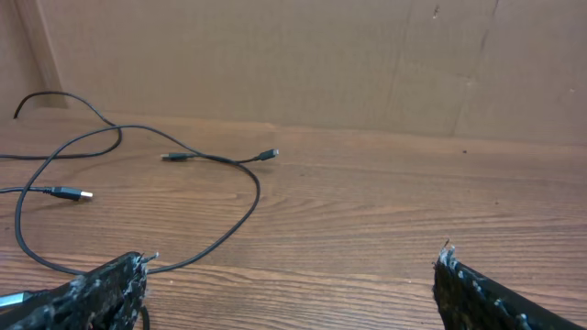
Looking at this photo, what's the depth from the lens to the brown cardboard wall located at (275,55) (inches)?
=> 21.9 inches.
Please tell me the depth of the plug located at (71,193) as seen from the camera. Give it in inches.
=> 14.0 inches.
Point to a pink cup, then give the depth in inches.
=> Can't see any pink cup.
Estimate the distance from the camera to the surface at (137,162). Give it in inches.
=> 17.9 inches.
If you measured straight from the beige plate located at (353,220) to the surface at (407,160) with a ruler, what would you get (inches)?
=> Can't see any beige plate.
